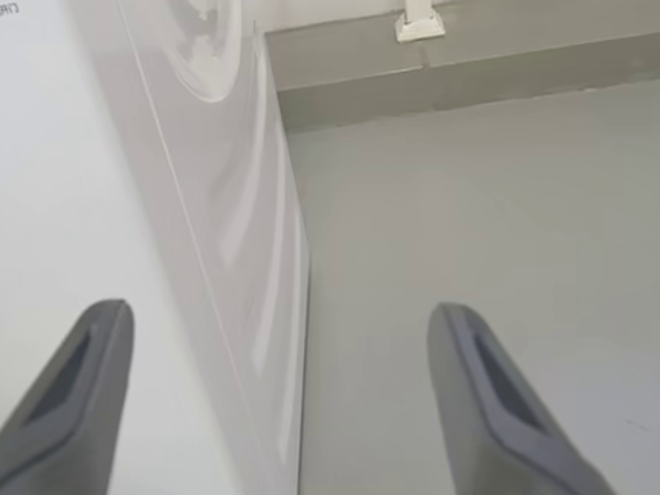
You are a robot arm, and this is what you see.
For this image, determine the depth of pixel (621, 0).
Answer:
About 123.7 centimetres.
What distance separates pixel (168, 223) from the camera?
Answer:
About 36.6 centimetres.
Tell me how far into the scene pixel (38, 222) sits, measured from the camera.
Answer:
About 33.6 centimetres.
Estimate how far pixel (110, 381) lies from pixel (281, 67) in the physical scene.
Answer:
About 119.5 centimetres.
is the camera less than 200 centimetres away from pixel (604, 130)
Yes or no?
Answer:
Yes.
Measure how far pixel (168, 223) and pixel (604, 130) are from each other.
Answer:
About 83.3 centimetres.
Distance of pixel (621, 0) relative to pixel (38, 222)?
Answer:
About 114.4 centimetres.
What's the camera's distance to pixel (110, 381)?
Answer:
About 9.3 centimetres.
